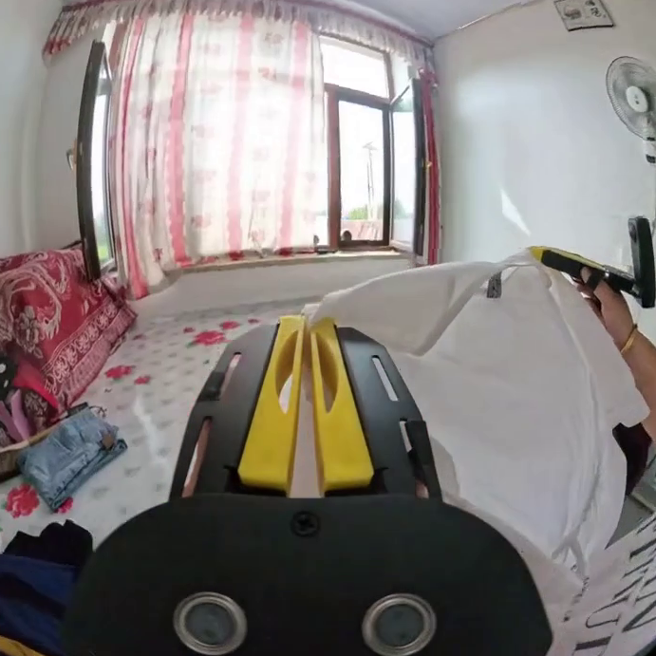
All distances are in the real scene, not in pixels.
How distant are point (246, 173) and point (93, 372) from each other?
174.8 centimetres

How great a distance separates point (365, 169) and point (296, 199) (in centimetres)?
88.7

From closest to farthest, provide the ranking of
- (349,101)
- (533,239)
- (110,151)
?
(110,151), (533,239), (349,101)

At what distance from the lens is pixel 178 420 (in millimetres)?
931

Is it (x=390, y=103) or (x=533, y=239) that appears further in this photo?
(x=390, y=103)

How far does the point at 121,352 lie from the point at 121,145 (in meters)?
1.398

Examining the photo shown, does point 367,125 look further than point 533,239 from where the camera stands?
Yes

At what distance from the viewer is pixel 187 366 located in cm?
130.5

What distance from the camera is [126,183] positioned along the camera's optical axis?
1315 millimetres

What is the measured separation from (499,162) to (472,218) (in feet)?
1.940

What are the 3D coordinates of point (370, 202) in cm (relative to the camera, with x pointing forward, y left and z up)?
(257.6, -45.6, 129.3)

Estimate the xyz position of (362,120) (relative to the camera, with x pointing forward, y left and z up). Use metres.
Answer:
(2.150, -0.368, 2.039)

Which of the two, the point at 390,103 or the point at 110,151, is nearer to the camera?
the point at 110,151

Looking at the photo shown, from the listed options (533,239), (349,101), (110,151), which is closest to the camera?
(110,151)

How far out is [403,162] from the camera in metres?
2.319

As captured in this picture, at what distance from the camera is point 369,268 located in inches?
99.43

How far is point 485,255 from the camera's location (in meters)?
2.153

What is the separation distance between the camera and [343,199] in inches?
95.78

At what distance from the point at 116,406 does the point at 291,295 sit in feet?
5.341

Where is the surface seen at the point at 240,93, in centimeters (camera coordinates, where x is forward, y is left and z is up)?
(149.6, 64.7, 179.8)

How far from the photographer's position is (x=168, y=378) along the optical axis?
1.194 metres

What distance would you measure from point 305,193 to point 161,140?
123.5 cm

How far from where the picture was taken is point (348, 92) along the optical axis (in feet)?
6.345
